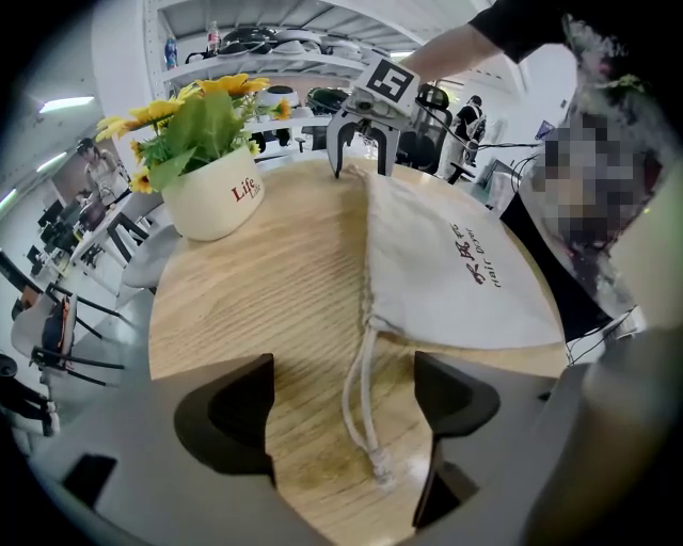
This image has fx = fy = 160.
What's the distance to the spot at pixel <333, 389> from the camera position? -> 91 millimetres
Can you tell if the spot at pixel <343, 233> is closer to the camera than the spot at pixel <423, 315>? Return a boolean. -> false
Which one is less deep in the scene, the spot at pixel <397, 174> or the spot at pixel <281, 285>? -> the spot at pixel <281, 285>
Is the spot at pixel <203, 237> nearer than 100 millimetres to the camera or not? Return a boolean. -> false
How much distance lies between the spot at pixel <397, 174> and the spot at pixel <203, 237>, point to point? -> 365 millimetres
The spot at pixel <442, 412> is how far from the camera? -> 69 millimetres
